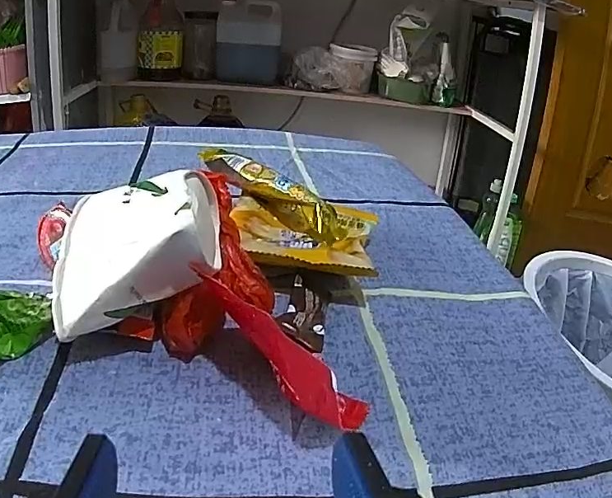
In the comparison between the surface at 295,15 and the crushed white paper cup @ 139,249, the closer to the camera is the crushed white paper cup @ 139,249.
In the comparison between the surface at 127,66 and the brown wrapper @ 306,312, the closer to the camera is the brown wrapper @ 306,312.
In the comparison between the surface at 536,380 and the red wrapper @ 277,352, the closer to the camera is the red wrapper @ 277,352.
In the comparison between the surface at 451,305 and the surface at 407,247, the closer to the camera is the surface at 451,305.
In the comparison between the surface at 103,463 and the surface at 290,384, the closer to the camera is the surface at 103,463.
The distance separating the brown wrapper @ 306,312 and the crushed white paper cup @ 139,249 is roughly 4 in.
